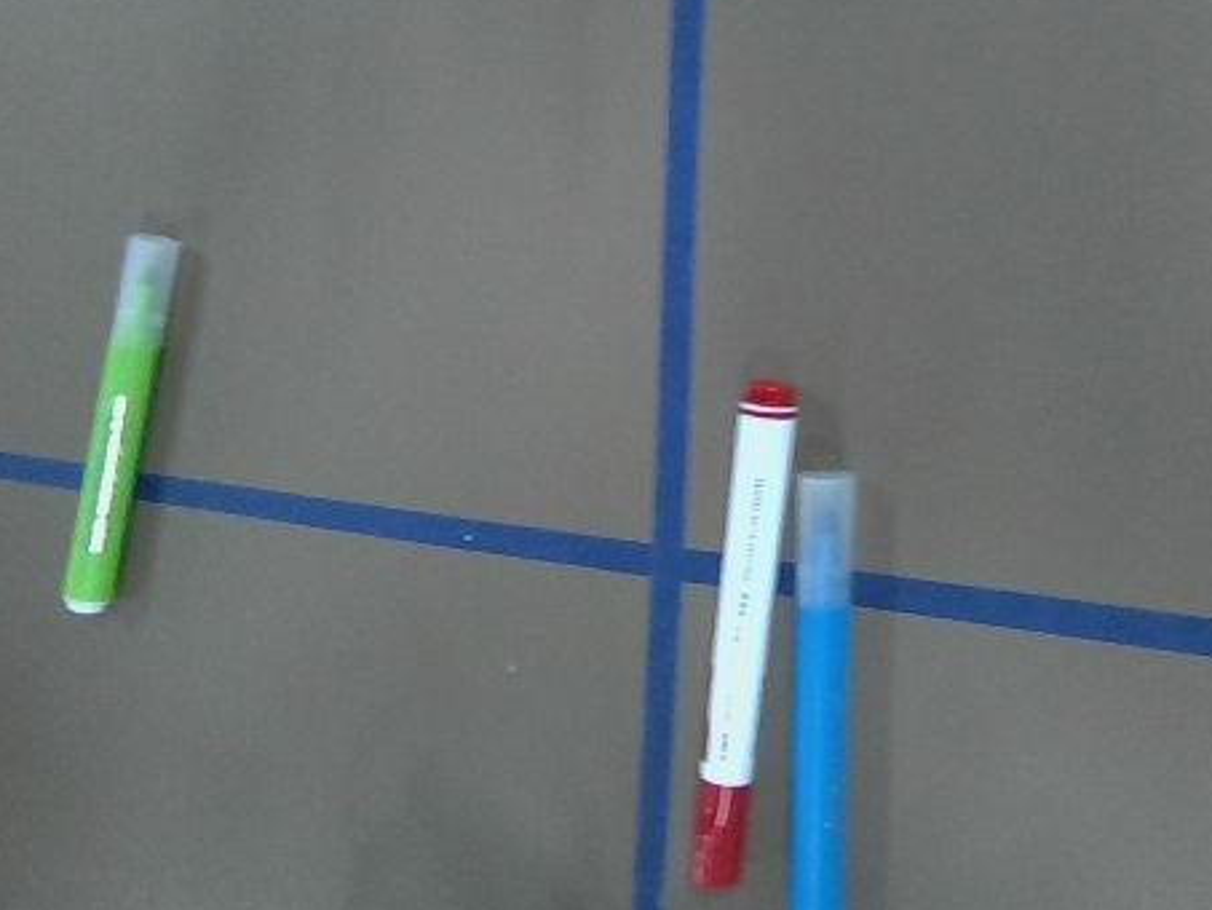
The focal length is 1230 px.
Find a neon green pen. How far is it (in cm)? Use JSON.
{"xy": [148, 263], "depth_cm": 42.0}
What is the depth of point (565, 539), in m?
0.374
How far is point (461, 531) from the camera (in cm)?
38.6
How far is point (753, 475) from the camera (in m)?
0.341
